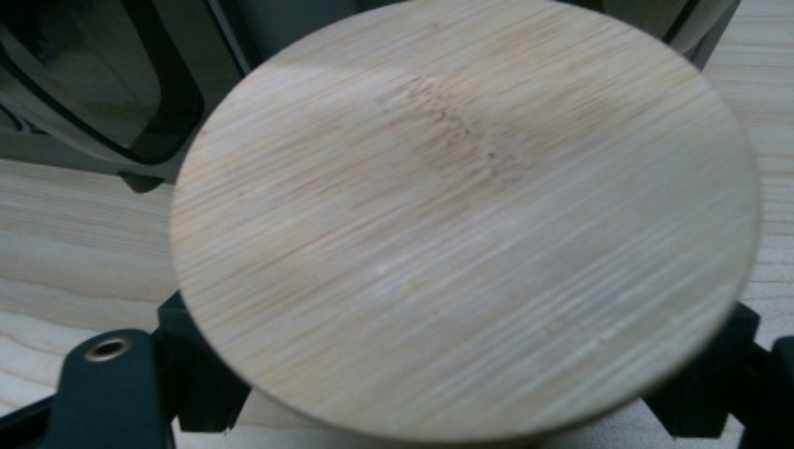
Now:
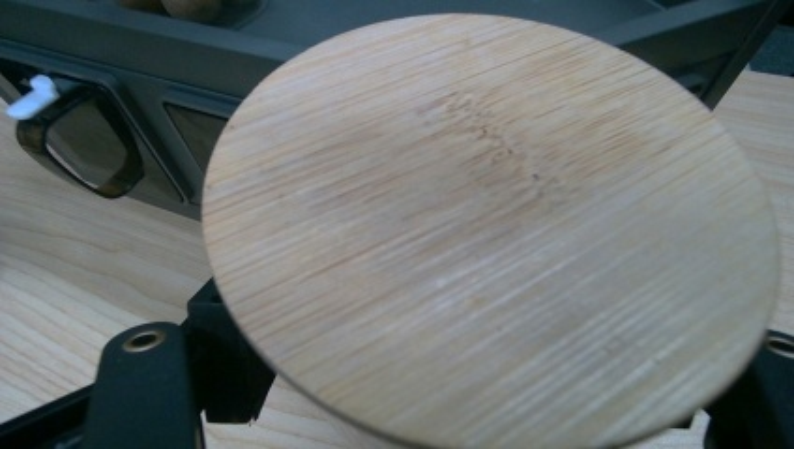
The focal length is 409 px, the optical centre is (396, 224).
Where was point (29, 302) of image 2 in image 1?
out of view
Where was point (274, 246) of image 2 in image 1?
moved
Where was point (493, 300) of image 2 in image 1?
moved
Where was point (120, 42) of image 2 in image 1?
out of view
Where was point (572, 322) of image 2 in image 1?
moved
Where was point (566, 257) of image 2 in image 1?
moved
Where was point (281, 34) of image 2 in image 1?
out of view
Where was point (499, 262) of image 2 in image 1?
moved
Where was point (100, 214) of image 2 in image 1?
out of view
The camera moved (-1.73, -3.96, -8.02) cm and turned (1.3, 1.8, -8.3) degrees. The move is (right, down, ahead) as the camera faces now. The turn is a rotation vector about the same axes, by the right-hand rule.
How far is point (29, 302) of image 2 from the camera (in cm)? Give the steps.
In image 1: out of view, so can't triangulate
Estimated depth ≈ 23.4 cm
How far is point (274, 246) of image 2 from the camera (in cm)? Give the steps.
In image 1: it moved, so can't triangulate
Estimated depth ≈ 6.2 cm
